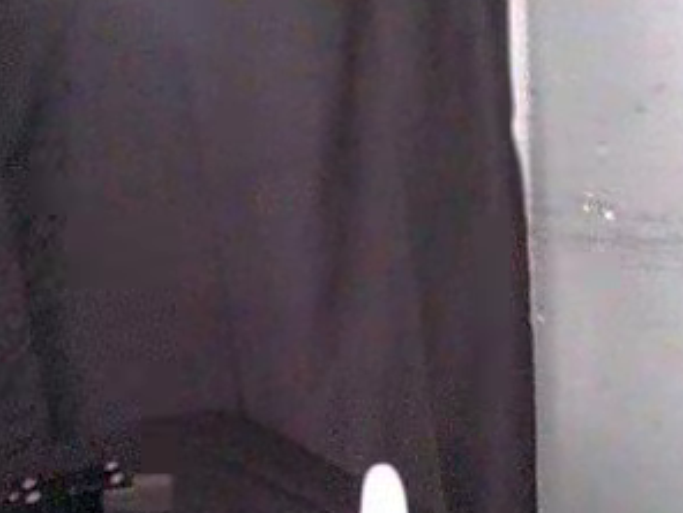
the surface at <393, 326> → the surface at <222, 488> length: 29.0cm
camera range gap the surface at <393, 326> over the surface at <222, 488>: 21.4cm
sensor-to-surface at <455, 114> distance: 92.0cm
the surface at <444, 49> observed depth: 91.1cm
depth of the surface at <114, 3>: 83.6cm
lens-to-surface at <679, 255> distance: 81.7cm
